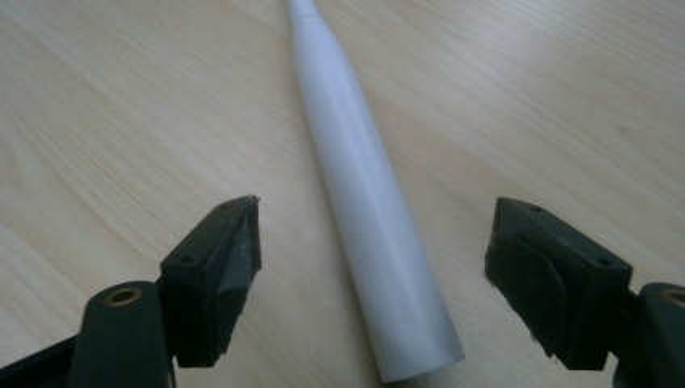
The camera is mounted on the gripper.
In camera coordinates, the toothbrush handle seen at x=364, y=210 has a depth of 12 centimeters.
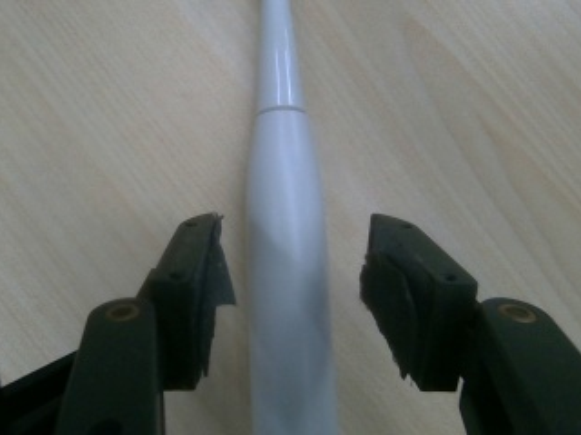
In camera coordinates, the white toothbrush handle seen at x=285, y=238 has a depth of 12 centimeters.
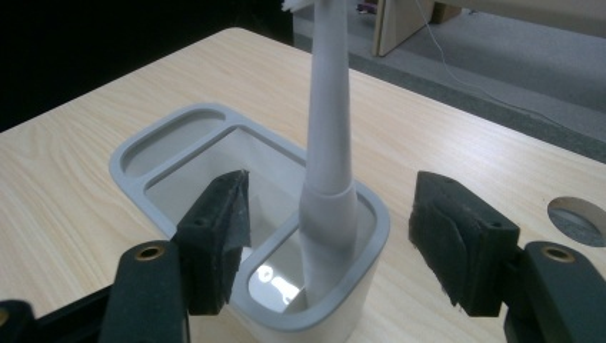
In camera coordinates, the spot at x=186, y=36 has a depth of 105 centimeters.
